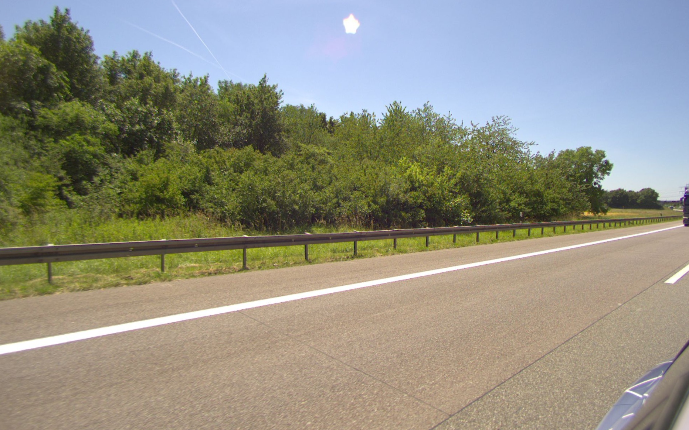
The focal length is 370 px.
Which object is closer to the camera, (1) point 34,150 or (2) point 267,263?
(2) point 267,263

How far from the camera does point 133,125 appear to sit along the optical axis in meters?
23.6

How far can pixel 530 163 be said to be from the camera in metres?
41.4

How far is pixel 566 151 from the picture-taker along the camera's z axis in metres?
52.9

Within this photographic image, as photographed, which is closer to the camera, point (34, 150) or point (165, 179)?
point (165, 179)

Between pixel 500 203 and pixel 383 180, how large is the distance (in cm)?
1223

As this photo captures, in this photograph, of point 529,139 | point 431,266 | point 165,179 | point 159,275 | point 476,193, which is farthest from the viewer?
point 529,139

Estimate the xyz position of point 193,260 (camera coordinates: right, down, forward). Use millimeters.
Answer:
(-4311, 1258, 10484)

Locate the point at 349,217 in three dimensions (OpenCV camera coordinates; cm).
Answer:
(23, 15, 1904)

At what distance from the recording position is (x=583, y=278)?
25.8 feet

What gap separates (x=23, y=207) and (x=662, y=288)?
17450mm

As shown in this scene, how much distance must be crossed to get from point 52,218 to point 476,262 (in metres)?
14.9

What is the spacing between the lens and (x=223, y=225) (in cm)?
1491

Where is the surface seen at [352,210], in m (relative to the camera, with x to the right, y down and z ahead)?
(0.44, -0.24, 19.26)

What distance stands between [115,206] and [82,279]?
1020 centimetres

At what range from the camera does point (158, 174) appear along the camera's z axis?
14.8m

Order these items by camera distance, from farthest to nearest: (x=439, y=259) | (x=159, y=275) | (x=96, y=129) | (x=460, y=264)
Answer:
(x=96, y=129)
(x=439, y=259)
(x=460, y=264)
(x=159, y=275)

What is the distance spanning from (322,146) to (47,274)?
25440mm

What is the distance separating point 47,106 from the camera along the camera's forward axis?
18.6 metres

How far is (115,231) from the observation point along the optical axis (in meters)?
11.9

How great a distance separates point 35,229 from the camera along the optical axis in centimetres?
1099

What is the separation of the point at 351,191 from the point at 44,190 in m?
14.3

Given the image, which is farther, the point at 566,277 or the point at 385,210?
the point at 385,210
